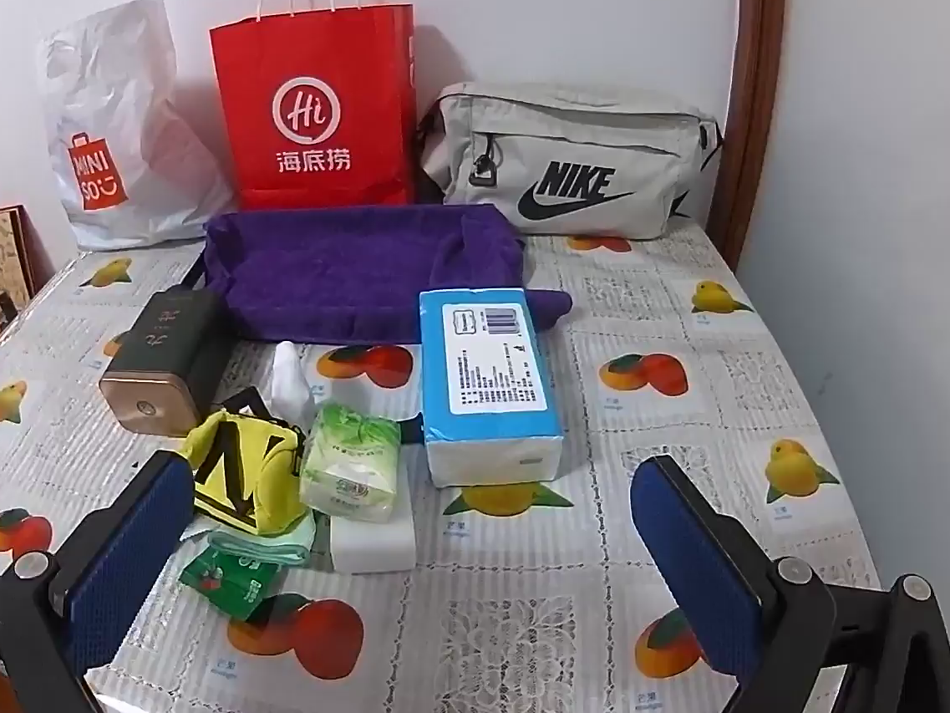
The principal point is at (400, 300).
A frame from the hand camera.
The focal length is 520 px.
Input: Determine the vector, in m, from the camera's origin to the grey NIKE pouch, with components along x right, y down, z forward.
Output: (0.180, -0.174, 0.568)
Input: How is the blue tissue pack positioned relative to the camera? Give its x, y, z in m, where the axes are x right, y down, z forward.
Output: (0.048, 0.065, 0.327)
